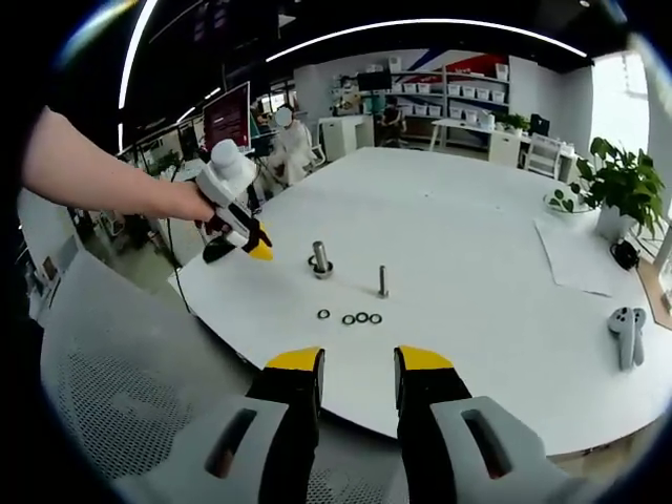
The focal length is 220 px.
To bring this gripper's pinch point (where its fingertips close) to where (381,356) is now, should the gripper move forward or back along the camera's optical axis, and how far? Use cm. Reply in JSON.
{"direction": "forward", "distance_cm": 13.8}

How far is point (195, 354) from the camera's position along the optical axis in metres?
0.285

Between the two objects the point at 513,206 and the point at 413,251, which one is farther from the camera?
the point at 513,206

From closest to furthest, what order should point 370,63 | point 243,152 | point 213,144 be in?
1. point 243,152
2. point 213,144
3. point 370,63

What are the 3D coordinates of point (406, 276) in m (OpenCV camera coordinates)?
(0.099, 0.044, 0.375)

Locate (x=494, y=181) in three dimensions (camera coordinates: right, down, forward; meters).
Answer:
(0.554, -0.271, 0.685)

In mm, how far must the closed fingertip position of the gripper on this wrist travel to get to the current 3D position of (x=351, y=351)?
170

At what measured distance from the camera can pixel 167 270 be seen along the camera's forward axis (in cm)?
156.3

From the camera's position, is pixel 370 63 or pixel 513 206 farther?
pixel 370 63

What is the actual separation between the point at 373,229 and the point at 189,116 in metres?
6.238

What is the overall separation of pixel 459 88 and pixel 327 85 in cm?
333.3

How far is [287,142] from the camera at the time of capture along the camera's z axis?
2231 millimetres

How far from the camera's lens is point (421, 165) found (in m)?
0.842

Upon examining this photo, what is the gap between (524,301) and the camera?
0.286 meters

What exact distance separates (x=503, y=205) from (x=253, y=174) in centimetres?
65.4

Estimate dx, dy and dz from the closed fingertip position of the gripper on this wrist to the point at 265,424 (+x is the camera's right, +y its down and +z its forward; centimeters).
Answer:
(-3.7, -0.3, -8.0)

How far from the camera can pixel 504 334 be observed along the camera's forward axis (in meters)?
0.252

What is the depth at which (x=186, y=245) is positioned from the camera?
5.432ft

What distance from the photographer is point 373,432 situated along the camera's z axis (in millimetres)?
187

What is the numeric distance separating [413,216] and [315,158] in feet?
7.197

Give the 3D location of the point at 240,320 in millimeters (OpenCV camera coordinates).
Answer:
(-186, 118, 331)

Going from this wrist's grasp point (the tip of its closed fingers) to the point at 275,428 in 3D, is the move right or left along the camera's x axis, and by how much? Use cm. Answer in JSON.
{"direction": "left", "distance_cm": 3.3}

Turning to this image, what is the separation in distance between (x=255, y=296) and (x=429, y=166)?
0.810 m

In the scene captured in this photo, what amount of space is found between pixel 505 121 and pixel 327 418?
12.240 ft

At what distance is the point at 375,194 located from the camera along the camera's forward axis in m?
0.649

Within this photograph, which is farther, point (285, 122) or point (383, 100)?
point (383, 100)

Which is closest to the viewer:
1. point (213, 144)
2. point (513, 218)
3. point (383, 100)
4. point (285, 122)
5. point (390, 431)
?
point (390, 431)
